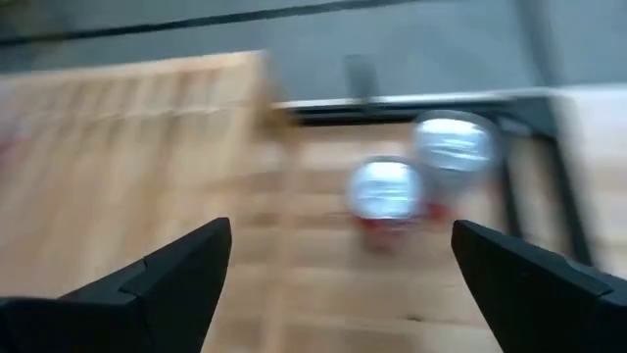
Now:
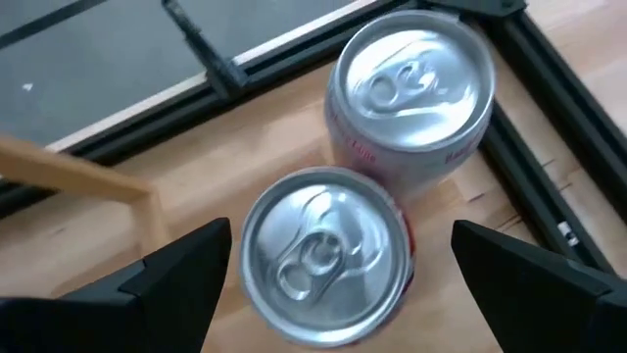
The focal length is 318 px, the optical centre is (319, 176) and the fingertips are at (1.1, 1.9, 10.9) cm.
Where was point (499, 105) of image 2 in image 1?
[520, 187]
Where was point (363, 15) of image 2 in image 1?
[457, 104]
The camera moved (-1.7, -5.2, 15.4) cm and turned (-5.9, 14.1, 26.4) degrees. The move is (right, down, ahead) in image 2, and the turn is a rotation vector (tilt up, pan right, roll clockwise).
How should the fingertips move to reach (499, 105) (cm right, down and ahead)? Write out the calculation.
Match in image 1: (520, 187)
Lens distortion: small
Corrected for the turn = (520, 187) rotated by (5.9, -14.1, -26.4) degrees = (407, 90)
Shift in x = 407 - 499 = -92 px
Pixels from centre = 407 - 319 = 88 px
Depth = (focal length · move right - pixels from centre · move ahead) / shift = (318 · (-1.7) - 88 · 15.4) / (-92) = (-540.6 - 1355.2) / (-92) = -1895.8 / (-92) = 20.6 cm
Right of the camera = (x - centre x) · depth / focal length = (499 - 319) · 20.6 / 318 = 11.7 cm
Down from the camera = (y - centre y) · depth / focal length = (105 - 176) · 20.6 / 318 = -4.6 cm
Offset = (right, down, depth) - fingertips = (11.7, -4.6, 20.6) - (1.1, 1.9, 10.9) = (10.6, -6.5, 9.7) cm
If I closed now, would that point be between the fingertips? no
